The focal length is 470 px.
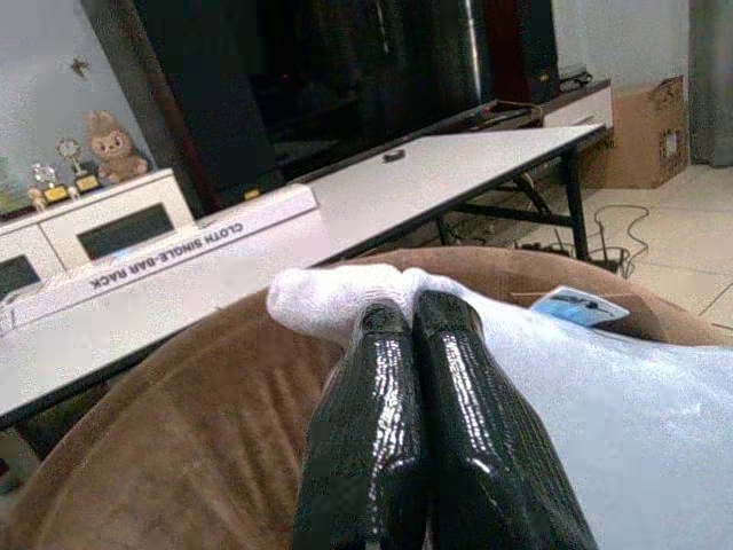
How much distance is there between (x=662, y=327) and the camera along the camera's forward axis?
1.609 ft

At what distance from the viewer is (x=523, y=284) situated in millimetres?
590

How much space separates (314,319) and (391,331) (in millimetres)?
36

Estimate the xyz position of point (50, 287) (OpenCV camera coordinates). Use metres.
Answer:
(-0.657, 0.030, 0.967)

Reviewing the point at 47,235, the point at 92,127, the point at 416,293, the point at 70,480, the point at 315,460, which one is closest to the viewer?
the point at 315,460

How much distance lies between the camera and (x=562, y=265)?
1.972 ft

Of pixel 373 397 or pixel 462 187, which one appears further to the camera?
pixel 462 187

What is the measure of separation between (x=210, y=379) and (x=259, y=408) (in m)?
0.073

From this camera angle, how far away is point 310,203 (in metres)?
1.097

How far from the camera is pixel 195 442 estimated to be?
57.2 centimetres

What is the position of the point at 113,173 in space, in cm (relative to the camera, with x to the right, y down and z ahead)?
(-77.3, -30.0, 141.9)

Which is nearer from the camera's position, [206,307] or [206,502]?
[206,502]

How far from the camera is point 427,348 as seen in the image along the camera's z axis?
0.077 metres

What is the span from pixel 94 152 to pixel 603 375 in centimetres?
162.1

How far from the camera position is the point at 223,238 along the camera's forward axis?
1036mm

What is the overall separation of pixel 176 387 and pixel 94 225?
80.5 centimetres

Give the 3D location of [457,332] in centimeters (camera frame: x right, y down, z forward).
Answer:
(1.5, 1.0, 7.8)

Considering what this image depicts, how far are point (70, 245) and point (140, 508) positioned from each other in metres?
0.892

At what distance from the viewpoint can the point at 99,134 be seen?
4.614 feet

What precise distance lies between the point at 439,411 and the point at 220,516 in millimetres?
594

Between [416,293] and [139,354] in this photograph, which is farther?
[139,354]

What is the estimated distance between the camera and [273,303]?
12.0cm

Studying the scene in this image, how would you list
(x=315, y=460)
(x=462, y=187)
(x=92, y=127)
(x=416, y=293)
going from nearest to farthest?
(x=315, y=460) → (x=416, y=293) → (x=462, y=187) → (x=92, y=127)
